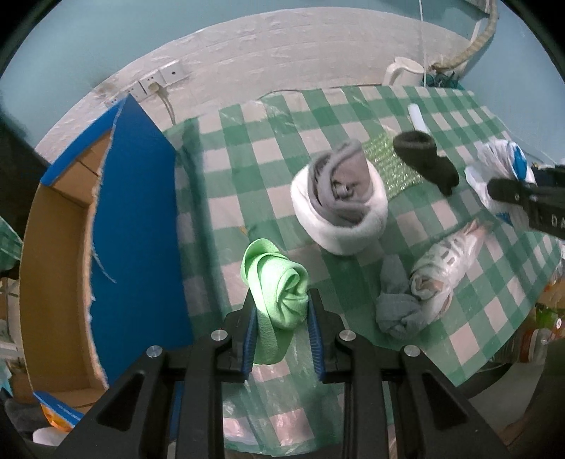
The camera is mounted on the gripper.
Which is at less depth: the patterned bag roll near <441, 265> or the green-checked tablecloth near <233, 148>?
The patterned bag roll

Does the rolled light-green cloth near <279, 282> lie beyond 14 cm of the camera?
No

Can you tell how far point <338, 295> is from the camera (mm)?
181 mm

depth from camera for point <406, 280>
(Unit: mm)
160 mm

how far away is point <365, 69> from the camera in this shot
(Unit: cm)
64.2 cm

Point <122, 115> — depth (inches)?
5.2 in

